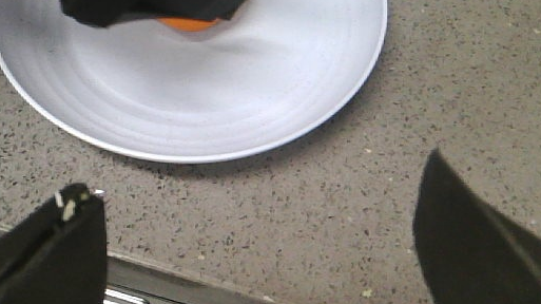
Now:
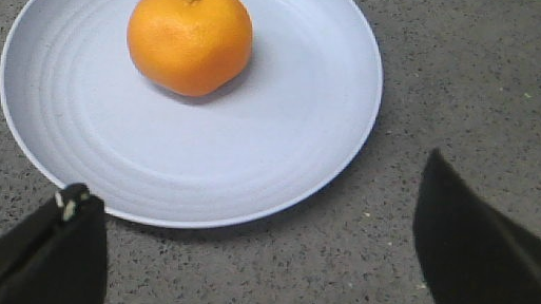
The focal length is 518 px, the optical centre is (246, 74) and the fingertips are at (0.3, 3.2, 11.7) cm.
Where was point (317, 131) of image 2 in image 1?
[318, 68]
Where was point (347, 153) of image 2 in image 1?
[348, 90]
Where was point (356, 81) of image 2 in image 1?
[360, 17]
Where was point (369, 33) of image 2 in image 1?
out of view
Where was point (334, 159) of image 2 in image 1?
[335, 96]
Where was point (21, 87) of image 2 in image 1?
[10, 22]
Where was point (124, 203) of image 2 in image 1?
[121, 139]
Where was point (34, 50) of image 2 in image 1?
out of view
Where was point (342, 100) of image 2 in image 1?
[344, 37]
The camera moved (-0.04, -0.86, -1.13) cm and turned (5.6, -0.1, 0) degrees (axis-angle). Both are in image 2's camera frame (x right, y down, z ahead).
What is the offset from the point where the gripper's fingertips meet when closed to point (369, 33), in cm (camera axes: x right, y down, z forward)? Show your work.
In image 1: out of view, so can't triangulate
Depth by eye ≈ 33.5 cm
Right of the camera = (x - centre x) · depth / focal length = (369 - 246) · 33.5 / 518 = 8.0 cm
Down from the camera = (y - centre y) · depth / focal length = (33 - 74) · 33.5 / 518 = -2.7 cm
Offset = (right, down, depth) - fingertips = (8.0, -2.7, 33.5) - (0.3, 3.2, 11.7) = (7.7, -5.9, 21.8) cm
Between the fingers? no
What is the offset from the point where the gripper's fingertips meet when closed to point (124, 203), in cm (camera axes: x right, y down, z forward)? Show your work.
In image 1: (121, 139)
Lens distortion: small, but there's too little parallax to triangulate reliably
Depth by eye ≈ 27.2 cm
Right of the camera = (x - centre x) · depth / focal length = (124 - 246) · 27.2 / 518 = -6.4 cm
Down from the camera = (y - centre y) · depth / focal length = (203 - 74) · 27.2 / 518 = 6.8 cm
Offset = (right, down, depth) - fingertips = (-6.4, 6.8, 27.2) - (0.3, 3.2, 11.7) = (-6.7, 3.6, 15.5) cm
Between the fingers? no
